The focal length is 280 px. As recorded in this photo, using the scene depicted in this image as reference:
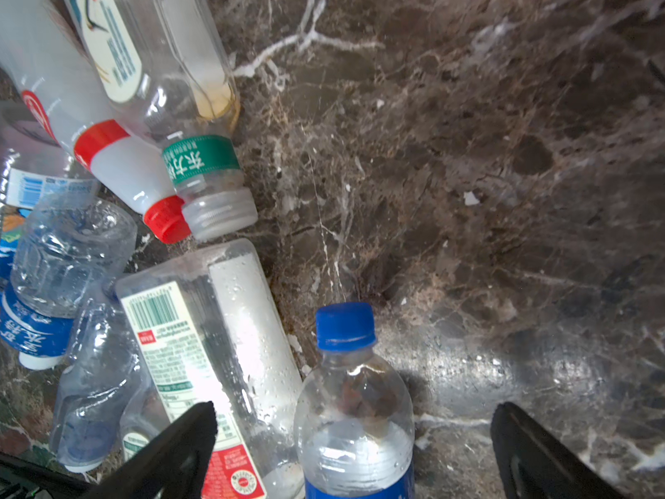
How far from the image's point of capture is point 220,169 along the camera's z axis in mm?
164

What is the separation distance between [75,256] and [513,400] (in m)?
0.286

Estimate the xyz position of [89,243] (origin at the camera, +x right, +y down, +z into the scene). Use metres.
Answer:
(-0.172, -0.004, 0.212)

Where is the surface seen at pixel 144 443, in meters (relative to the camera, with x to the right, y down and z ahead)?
(-0.115, 0.112, 0.179)

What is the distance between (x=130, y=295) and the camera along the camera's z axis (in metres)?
0.140

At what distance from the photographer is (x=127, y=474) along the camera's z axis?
0.218 feet

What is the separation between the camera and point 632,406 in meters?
0.114

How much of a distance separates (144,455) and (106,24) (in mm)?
176

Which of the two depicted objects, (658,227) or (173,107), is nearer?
(658,227)

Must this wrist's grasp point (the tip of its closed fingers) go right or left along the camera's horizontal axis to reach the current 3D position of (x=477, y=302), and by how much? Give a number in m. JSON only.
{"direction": "right", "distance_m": 0.068}

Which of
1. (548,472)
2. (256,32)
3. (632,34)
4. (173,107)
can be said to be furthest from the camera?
(256,32)

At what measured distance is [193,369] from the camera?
0.136 m

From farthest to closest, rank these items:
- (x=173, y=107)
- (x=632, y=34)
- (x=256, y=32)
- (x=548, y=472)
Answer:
(x=256, y=32) → (x=173, y=107) → (x=632, y=34) → (x=548, y=472)

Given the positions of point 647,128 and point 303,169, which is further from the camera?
point 303,169

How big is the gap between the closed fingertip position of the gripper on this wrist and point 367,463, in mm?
47

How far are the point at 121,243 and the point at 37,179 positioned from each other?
0.063 metres

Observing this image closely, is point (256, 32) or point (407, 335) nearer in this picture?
point (407, 335)

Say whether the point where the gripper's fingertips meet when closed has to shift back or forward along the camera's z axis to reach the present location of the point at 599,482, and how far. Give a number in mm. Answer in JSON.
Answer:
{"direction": "back", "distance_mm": 37}

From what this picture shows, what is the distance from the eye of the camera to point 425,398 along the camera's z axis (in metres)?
0.156

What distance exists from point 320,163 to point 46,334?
0.246 meters

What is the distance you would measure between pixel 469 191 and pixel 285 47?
13.5 centimetres

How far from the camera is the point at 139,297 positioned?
0.139 m

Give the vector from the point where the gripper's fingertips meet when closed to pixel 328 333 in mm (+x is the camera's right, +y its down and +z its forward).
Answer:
(-9, -16, 38)

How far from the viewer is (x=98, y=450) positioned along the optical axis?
0.236 metres

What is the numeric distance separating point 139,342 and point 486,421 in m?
0.183

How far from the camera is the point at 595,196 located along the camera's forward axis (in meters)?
0.114

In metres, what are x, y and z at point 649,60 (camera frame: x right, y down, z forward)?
(0.126, -0.070, 0.103)
